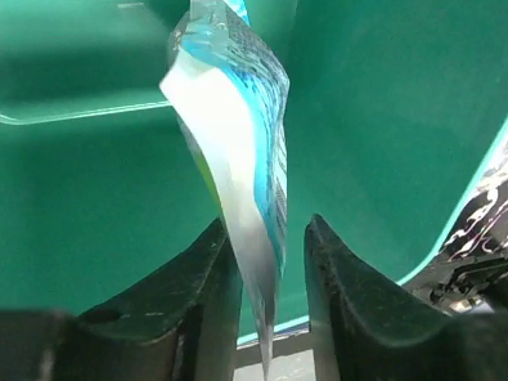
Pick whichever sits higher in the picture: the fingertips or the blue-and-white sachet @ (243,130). the blue-and-white sachet @ (243,130)
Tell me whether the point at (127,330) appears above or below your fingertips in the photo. below
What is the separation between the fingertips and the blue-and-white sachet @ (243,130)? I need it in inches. 2.1
